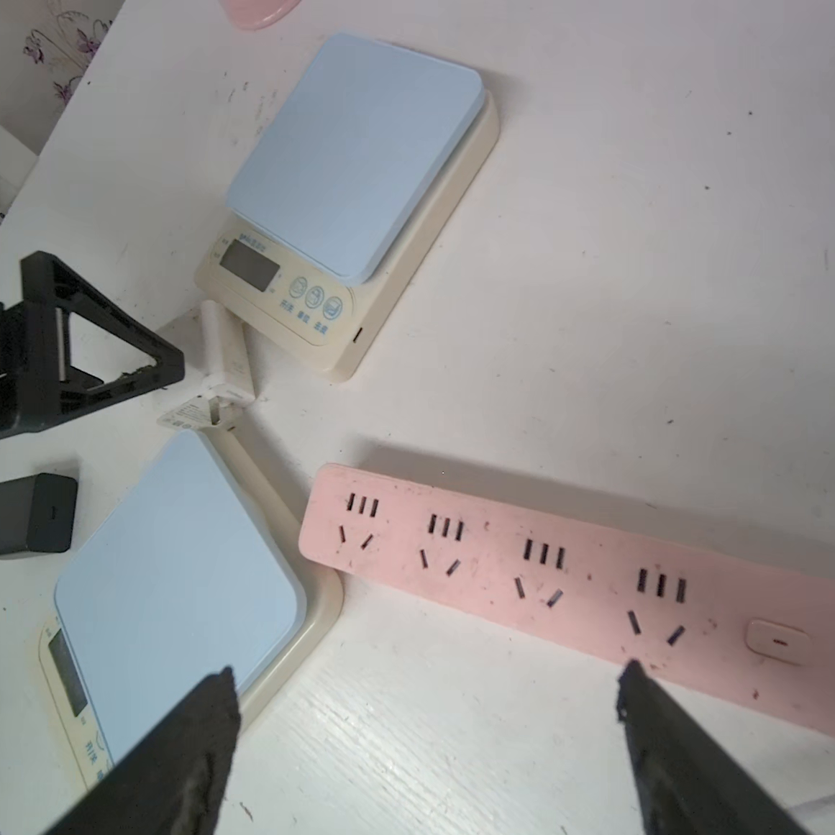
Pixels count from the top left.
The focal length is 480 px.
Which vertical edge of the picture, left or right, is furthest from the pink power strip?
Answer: left
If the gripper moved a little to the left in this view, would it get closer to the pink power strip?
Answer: no
